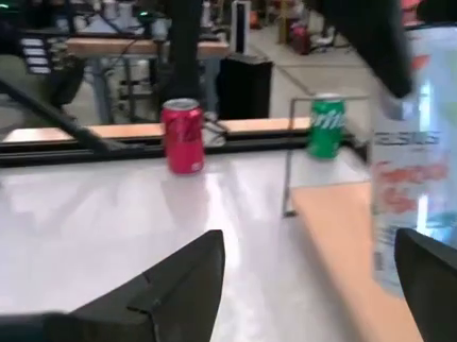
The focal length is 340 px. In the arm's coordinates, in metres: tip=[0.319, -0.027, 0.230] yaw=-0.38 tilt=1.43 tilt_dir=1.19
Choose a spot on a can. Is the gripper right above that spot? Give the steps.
Can: at (421, 159)
Spot straight below the gripper: below the image
Gap right in the image ≈ 0.068 m
Gap up in the image ≈ 0.088 m
Image right, in the arm's axes = (cos(yaw), sin(yaw)) = (cos(-0.38), sin(-0.38)) = (0.929, -0.371)
Image up, in the arm's axes = (-sin(yaw), cos(yaw)) = (0.371, 0.929)
Move = gap right * image right + gap up * image up = 0.068 * (0.929, -0.371) + 0.088 * (0.371, 0.929) = (0.096, 0.057) m
Target = tip + move = (0.319, -0.027) + (0.096, 0.057) = (0.415, 0.030) m
Distance to move = sqrt(0.096^2 + 0.057^2) = 0.112 m
Lined up (within 0.02 m)? 0.112 >= 0.02, so no
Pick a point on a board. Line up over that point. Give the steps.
Board: at (359, 250)
Spot straight below the gripper: below the image
Gap right in the image ≈ 0.092 m
Gap up in the image ≈ 0.234 m
Image right, in the arm's axes = (cos(yaw), sin(yaw)) = (cos(-0.38), sin(-0.38)) = (0.929, -0.371)
Image up, in the arm's axes = (-sin(yaw), cos(yaw)) = (0.371, 0.929)
Move = gap right * image right + gap up * image up = 0.092 * (0.929, -0.371) + 0.234 * (0.371, 0.929) = (0.172, 0.183) m
Target = tip + move = (0.319, -0.027) + (0.172, 0.183) = (0.491, 0.156) m
Distance to move = sqrt(0.172^2 + 0.183^2) = 0.251 m
Already lined up (within 0.02 m)? 0.251 >= 0.02, so no
